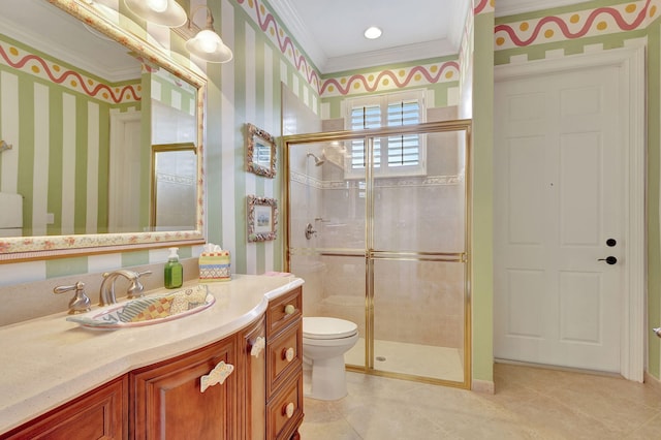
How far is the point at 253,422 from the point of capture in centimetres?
115

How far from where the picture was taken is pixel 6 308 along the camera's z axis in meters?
0.90

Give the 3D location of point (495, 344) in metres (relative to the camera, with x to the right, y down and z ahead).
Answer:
(1.37, 1.04, 2.62)

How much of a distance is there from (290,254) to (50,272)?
1743 mm

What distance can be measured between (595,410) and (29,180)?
3.02 m

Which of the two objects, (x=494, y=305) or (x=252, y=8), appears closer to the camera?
(x=252, y=8)

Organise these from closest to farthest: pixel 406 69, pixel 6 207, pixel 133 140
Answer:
1. pixel 6 207
2. pixel 133 140
3. pixel 406 69

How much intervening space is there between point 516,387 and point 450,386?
0.45 meters

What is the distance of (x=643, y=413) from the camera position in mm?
1886

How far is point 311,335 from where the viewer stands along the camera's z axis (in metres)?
2.02

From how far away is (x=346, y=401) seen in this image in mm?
2045

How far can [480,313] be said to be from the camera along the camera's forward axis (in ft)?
7.09

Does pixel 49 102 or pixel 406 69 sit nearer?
pixel 49 102

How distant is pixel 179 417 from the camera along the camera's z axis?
0.81 m

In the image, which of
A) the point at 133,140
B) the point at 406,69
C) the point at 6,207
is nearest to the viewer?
the point at 6,207

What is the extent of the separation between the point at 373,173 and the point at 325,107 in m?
1.32

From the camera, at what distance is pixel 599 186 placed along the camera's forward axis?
7.86 feet

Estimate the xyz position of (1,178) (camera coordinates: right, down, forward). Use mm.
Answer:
(-955, -121, 914)

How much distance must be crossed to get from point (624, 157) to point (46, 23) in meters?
3.36

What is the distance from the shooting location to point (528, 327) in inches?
101

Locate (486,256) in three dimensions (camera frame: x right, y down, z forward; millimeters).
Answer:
(1064, 249, 2141)

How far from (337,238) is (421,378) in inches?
50.0

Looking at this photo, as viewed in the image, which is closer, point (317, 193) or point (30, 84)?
point (30, 84)
